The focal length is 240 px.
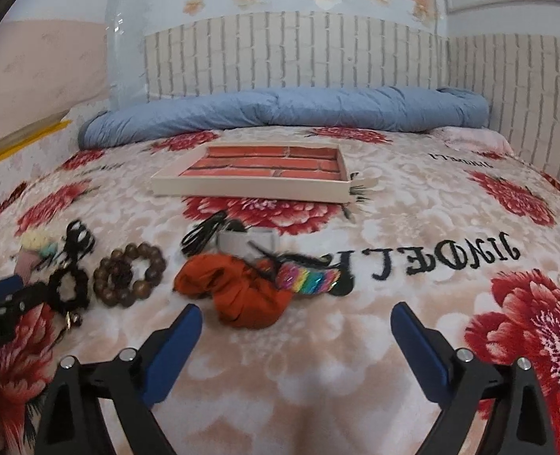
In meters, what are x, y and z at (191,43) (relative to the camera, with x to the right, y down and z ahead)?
(-0.513, -1.031, 1.016)

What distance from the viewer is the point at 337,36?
1.004 metres

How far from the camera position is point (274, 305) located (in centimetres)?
16.5

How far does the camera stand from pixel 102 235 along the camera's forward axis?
11.67 inches

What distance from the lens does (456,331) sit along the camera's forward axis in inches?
5.74

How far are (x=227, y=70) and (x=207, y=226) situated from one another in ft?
4.140

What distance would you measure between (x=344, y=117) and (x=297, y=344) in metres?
0.891

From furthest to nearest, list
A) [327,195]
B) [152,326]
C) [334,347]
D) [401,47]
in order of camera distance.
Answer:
[401,47]
[327,195]
[152,326]
[334,347]

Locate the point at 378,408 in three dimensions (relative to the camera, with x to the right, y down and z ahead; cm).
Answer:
(5.7, 11.0, 10.8)

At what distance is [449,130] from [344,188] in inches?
31.33

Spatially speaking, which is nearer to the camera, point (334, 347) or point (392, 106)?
point (334, 347)

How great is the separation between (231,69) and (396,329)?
4.634 feet

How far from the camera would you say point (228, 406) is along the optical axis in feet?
0.373

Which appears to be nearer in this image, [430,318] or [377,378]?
[377,378]

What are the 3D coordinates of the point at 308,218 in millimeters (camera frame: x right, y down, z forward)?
(38, -12, 324)

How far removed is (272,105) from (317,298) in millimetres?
853

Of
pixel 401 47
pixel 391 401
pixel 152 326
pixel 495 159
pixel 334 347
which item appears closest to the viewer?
pixel 391 401

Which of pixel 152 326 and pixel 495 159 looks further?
pixel 495 159

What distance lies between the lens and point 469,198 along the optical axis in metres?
0.357

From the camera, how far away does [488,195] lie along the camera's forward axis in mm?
372

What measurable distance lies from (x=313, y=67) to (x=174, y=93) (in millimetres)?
802

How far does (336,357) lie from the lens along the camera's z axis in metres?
0.145

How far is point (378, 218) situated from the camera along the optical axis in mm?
314
